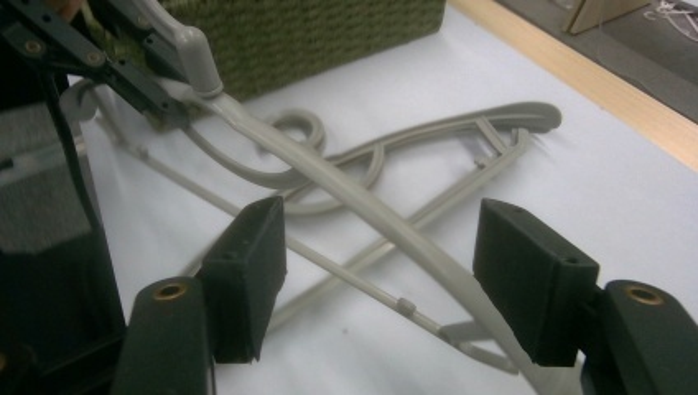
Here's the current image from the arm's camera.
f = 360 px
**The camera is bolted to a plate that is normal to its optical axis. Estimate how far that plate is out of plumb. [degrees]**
56°

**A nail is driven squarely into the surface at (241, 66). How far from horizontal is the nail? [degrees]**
3°

